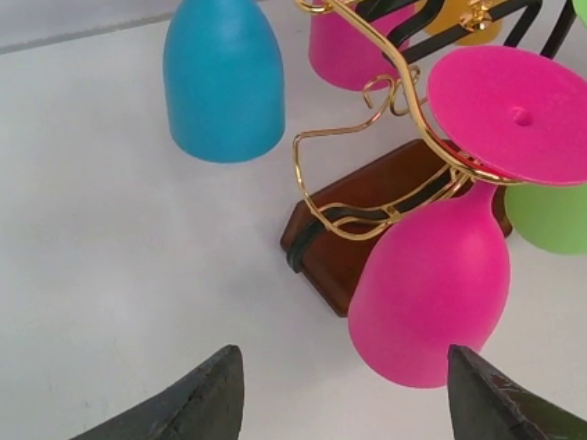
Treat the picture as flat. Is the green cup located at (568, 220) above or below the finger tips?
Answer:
The green cup located at (568, 220) appears above the finger tips in the picture.
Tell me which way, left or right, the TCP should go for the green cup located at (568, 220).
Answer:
I'd say right.
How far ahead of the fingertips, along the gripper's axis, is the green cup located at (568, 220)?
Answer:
16.9 cm from the fingertips.
